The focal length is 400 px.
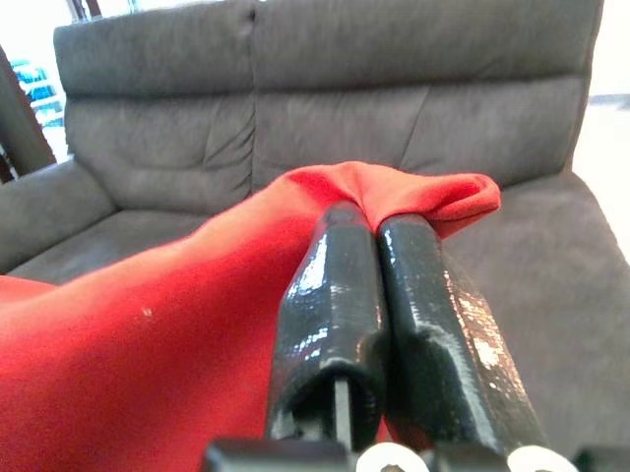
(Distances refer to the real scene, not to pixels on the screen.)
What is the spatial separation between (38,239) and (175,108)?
0.47 m

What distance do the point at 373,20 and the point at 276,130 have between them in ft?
1.05

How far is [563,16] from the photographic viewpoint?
69.6 centimetres

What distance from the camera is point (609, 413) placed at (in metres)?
0.35

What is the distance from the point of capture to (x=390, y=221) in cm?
7.4

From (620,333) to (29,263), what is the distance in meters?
1.11

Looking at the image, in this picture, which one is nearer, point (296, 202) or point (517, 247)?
point (296, 202)

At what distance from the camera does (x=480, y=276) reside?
1.853 feet

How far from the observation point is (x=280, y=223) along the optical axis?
0.315 feet

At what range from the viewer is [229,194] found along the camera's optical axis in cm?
102.0

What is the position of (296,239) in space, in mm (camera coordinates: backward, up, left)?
(-95, -2, 5)

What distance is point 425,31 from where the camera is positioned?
754 millimetres

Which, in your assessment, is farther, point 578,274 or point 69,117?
point 69,117

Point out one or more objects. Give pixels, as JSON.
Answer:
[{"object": "pillow", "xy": [176, 325]}]

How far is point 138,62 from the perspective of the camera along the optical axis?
3.268ft

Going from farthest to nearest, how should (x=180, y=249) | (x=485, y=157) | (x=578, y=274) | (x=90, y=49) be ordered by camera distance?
(x=90, y=49) > (x=485, y=157) > (x=578, y=274) > (x=180, y=249)

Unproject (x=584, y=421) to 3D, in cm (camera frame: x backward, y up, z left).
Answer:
(-35.1, -17.3, -24.0)

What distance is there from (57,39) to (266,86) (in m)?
0.66
